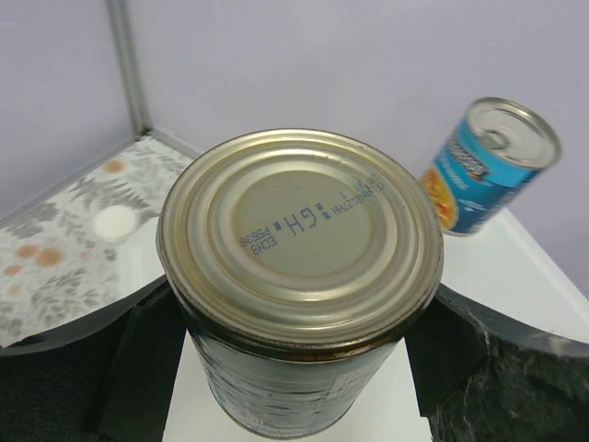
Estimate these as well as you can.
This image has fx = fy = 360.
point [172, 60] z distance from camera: 0.699m
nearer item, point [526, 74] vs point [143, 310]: point [143, 310]
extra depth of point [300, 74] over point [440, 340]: 0.481m
